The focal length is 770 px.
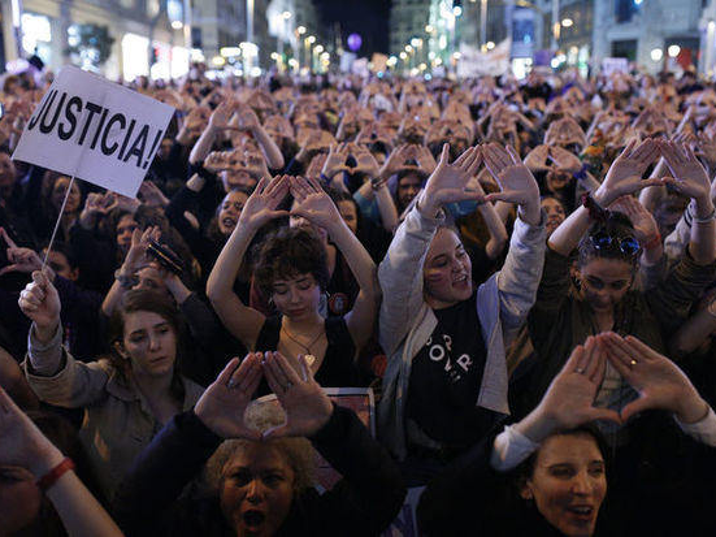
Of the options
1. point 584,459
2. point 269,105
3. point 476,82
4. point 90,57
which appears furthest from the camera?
point 90,57

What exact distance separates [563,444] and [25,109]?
25.5 feet

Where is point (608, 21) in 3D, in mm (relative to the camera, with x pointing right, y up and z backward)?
(17758, 17487, -54668)

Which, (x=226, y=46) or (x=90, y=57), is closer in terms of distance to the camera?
(x=90, y=57)

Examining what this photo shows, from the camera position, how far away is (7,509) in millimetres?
2127

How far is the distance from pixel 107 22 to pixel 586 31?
37.6 metres

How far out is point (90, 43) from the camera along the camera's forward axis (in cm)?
3243

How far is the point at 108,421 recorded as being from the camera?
2.85 metres

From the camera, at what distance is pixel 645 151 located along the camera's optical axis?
3195 mm

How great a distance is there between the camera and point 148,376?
2957 mm

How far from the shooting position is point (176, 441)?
205 centimetres

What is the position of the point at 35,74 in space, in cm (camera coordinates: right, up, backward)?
(-676, 406, -1601)

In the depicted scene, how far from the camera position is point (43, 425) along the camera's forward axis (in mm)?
2309

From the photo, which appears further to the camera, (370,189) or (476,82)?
(476,82)

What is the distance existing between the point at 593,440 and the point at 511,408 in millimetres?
908

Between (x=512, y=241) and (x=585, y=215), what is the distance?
354 mm

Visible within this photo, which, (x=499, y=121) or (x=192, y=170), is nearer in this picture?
(x=192, y=170)

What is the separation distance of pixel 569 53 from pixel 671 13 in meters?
16.7

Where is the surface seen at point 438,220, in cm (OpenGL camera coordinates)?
(30, 18, -290)

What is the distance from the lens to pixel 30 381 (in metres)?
2.73

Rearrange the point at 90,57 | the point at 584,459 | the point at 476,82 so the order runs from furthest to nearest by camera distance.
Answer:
1. the point at 90,57
2. the point at 476,82
3. the point at 584,459

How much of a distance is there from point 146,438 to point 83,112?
65.1 inches

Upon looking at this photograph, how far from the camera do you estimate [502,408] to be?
2.80 m
